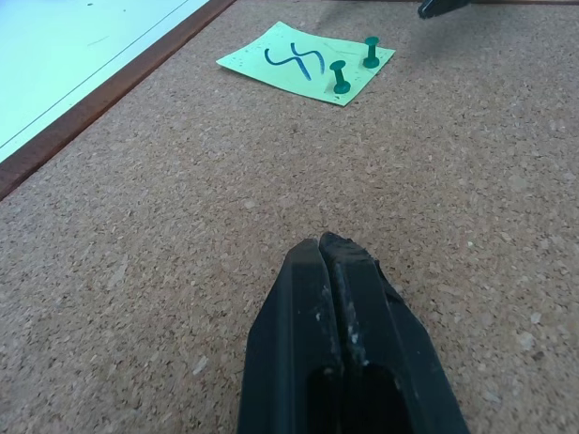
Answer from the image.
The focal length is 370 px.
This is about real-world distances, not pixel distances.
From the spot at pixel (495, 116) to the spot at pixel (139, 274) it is 137 mm.
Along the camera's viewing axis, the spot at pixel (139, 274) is 110 mm out.
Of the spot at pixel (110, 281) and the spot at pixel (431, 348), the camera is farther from the spot at pixel (110, 281).
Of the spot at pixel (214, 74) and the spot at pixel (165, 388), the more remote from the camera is the spot at pixel (214, 74).
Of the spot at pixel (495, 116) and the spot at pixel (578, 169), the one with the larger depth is the spot at pixel (495, 116).
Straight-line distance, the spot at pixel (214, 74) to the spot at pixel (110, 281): 119 mm.
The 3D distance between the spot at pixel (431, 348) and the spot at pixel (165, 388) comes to 63 mm.
